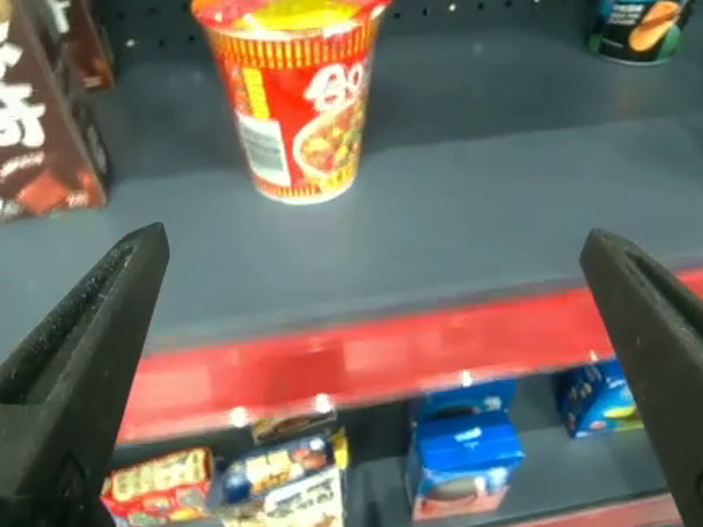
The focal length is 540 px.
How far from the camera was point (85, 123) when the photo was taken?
0.27 m

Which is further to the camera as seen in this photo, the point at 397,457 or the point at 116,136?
the point at 397,457

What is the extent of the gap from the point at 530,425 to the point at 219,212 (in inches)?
18.70

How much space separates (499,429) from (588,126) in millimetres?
273

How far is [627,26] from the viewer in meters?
0.39

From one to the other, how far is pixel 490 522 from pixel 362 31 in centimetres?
49.3

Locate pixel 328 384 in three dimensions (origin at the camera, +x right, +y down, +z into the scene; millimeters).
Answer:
(-11, 55, 244)

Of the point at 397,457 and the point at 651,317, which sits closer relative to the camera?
the point at 651,317

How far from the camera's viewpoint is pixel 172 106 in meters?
0.36

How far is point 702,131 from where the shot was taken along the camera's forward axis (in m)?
0.35

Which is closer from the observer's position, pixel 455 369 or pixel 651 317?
pixel 651 317

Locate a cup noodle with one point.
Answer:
[292,80]

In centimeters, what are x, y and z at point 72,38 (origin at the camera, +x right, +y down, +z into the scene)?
(-18.2, -14.7, 34.5)

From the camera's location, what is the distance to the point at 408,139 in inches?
13.31

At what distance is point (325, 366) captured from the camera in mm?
242

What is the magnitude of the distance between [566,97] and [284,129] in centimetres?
22.4

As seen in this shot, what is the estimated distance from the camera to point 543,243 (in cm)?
27.4

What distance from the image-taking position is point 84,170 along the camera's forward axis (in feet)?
0.89
